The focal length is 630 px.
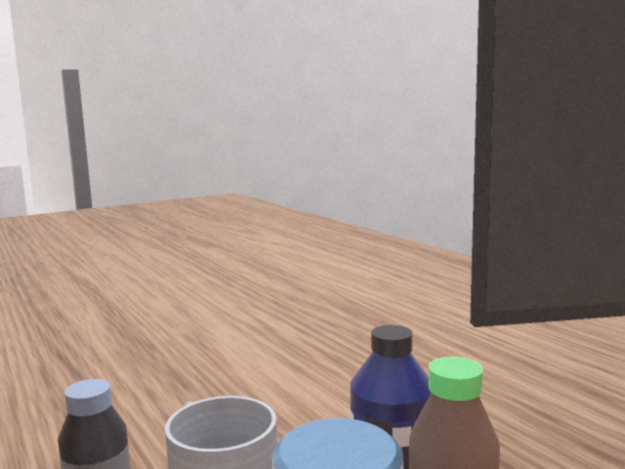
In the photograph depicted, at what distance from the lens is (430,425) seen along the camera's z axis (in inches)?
14.07

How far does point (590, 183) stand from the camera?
1.493ft

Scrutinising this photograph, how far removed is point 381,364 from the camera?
1.472 feet

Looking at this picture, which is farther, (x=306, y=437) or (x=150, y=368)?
(x=150, y=368)

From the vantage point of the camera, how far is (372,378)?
1.471ft

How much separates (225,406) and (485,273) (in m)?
0.225

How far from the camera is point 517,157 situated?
44.4 centimetres

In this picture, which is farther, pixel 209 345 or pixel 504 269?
pixel 209 345

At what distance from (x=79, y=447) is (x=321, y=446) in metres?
0.176

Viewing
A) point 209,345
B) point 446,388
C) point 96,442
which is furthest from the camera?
point 209,345

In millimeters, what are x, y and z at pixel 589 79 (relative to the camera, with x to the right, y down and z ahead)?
(193, -108, 439)

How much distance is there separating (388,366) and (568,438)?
22.9 centimetres

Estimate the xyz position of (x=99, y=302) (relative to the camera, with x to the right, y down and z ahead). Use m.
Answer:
(-0.335, 0.107, 0.989)

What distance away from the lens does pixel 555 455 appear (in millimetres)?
537

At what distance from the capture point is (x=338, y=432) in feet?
1.220

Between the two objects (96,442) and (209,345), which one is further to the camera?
(209,345)

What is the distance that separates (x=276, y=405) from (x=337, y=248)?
680 millimetres

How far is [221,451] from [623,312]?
0.317 metres

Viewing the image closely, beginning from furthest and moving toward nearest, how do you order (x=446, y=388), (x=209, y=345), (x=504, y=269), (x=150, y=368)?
1. (x=209, y=345)
2. (x=150, y=368)
3. (x=504, y=269)
4. (x=446, y=388)

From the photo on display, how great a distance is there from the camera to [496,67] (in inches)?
16.87

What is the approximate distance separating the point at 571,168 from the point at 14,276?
1.027 metres

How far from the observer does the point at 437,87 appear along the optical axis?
9.400 ft

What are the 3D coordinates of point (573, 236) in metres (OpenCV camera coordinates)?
(0.192, 0.002, 0.462)
